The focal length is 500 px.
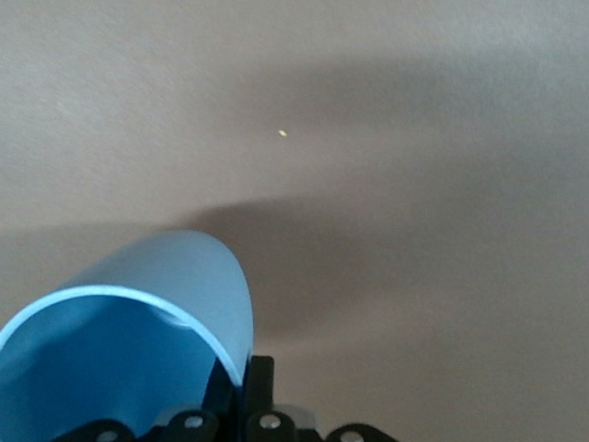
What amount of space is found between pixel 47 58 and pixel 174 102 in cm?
6.1

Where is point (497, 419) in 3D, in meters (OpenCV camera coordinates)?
(0.123, 0.121, 0.305)

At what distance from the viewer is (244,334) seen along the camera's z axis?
0.160 metres

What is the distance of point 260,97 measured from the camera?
0.241 m

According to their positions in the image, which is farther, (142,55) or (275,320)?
(275,320)

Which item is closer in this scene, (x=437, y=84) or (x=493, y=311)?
(x=437, y=84)

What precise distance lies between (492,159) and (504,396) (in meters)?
0.145

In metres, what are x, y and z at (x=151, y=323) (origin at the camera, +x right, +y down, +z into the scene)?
(-0.065, 0.047, 0.223)

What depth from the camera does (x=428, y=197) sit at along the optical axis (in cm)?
26.4

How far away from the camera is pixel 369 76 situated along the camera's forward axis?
245mm

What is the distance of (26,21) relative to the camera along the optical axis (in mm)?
221

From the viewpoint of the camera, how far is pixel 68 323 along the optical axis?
169 mm

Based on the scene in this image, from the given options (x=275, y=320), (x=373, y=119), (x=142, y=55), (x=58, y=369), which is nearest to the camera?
(x=58, y=369)

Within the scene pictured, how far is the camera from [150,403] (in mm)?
190

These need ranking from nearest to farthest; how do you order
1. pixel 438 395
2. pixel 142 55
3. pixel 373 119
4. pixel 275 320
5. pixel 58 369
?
pixel 58 369 → pixel 142 55 → pixel 373 119 → pixel 275 320 → pixel 438 395

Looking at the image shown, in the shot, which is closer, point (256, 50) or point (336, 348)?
point (256, 50)

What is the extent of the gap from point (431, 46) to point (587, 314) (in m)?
0.181

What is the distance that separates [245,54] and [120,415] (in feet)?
0.546

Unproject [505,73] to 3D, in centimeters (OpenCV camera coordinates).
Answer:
(10.6, -7.5, 25.3)

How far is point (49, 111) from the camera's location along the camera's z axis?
0.759ft

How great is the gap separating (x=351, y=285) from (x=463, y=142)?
95mm

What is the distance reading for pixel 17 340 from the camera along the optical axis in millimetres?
140

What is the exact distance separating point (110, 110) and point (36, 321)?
120mm
